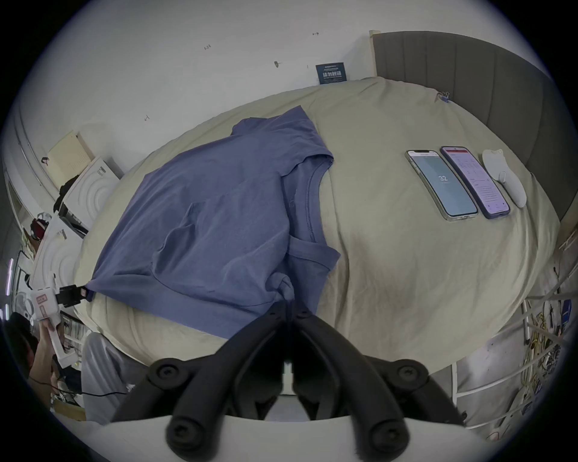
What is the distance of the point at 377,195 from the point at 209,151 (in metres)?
0.411

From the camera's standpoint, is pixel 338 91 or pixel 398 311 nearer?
pixel 398 311

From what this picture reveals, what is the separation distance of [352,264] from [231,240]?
0.147 metres

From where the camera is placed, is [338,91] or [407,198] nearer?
[407,198]

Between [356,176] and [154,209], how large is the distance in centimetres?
41.6

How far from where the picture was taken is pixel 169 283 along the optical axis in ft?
0.630

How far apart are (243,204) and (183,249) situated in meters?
0.114

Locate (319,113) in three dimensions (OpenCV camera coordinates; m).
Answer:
(0.080, -0.314, 0.380)

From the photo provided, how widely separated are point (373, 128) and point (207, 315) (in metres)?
0.426

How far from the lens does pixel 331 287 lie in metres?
0.153

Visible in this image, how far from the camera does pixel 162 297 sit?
18.1cm

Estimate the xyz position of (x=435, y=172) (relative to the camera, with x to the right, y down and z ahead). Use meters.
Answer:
(0.226, -0.091, 0.190)

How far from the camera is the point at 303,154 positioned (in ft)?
0.879

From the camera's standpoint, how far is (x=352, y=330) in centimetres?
12.7

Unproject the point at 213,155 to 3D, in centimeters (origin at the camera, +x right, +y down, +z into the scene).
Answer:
(-18.8, -18.9, 37.1)

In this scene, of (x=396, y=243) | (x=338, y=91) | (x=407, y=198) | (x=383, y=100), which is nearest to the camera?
(x=396, y=243)

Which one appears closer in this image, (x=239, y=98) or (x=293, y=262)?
(x=293, y=262)

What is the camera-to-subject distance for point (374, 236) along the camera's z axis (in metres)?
0.171

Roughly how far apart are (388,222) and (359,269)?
2.66 inches

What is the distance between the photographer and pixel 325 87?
598mm

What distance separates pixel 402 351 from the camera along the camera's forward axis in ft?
0.336

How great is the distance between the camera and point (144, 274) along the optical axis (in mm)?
213

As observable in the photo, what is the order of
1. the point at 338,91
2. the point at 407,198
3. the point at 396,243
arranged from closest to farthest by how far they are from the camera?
the point at 396,243 → the point at 407,198 → the point at 338,91
